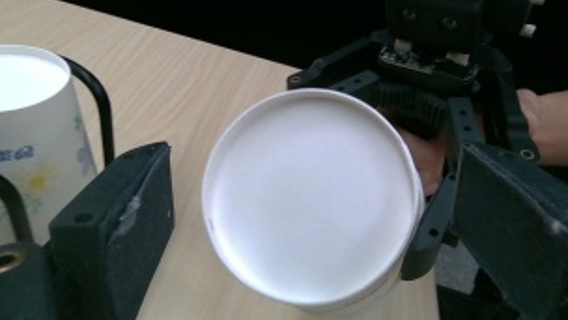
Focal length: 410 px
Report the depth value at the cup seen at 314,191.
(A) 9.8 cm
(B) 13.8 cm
(A) 9.8 cm

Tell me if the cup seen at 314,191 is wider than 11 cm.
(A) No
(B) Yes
(A) No

